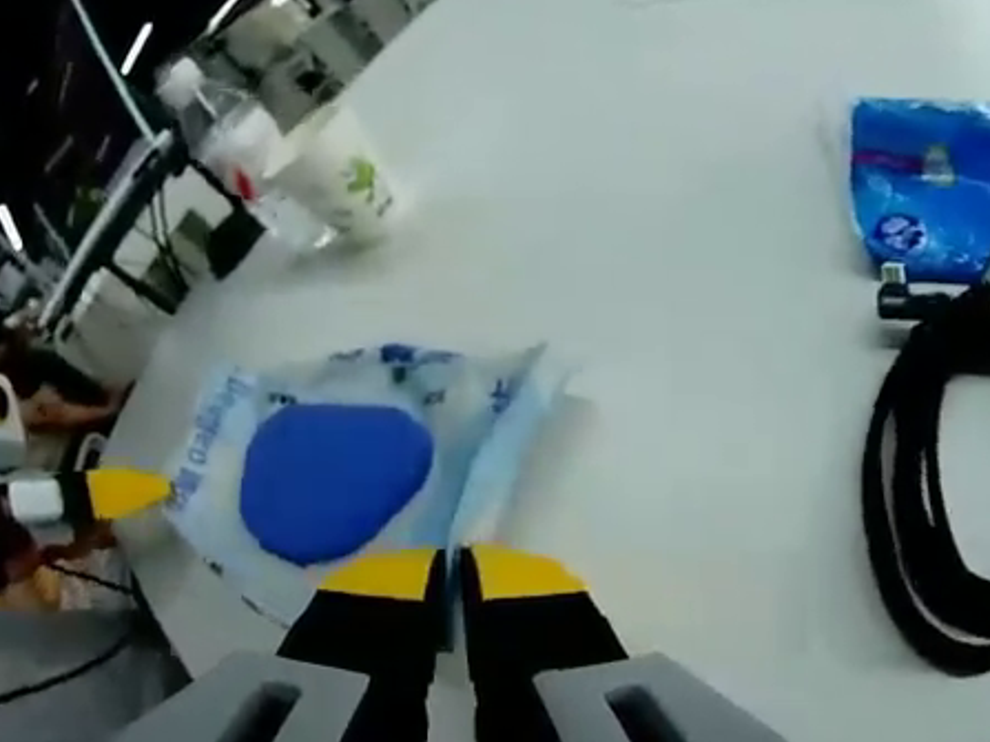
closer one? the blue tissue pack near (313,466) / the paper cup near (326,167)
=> The blue tissue pack is nearer the lens.
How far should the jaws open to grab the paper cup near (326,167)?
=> Close to 5.5 cm.
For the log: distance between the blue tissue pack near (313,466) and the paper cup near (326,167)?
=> That's roughly 16.5 cm.
